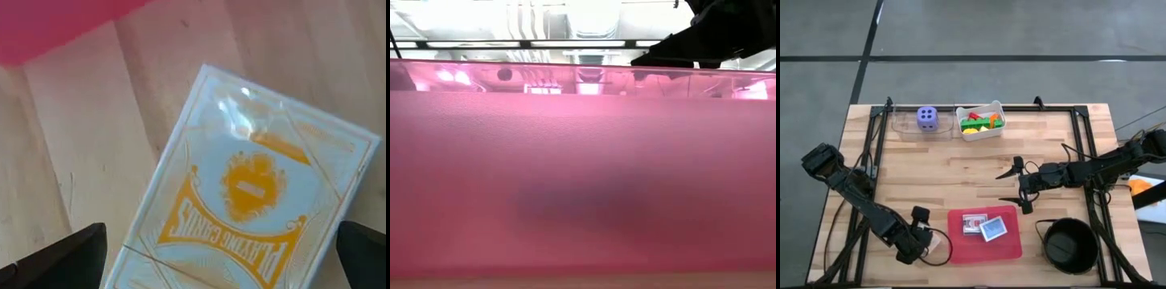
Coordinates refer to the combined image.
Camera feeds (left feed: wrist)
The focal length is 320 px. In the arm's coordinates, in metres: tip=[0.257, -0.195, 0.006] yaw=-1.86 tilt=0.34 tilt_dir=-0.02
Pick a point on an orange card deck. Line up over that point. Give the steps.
Orange card deck: pixel (244, 196)
Where the gripper would land: (224, 231)
Offset right in the picture ~ 0.007 m
Offset up in the picture ~ 0.012 m
Picture right, in the arm's axes = (cos(yaw), sin(yaw)) = (cos(-1.86), sin(-1.86)) = (-0.285, -0.958)
Picture up, in the arm's axes = (-sin(yaw), cos(yaw)) = (0.958, -0.285)
Move = offset right * picture right + offset up * picture up = 0.007 * (-0.285, -0.958) + 0.012 * (0.958, -0.285) = (0.010, -0.010) m
Target = tip + move = (0.257, -0.195) + (0.010, -0.010) = (0.267, -0.205) m
Length of the move = sqrt(0.010**2 + (-0.010)**2) = 0.014 m
Lined up already (within 0.02 m)? 0.014 < 0.02, so yes
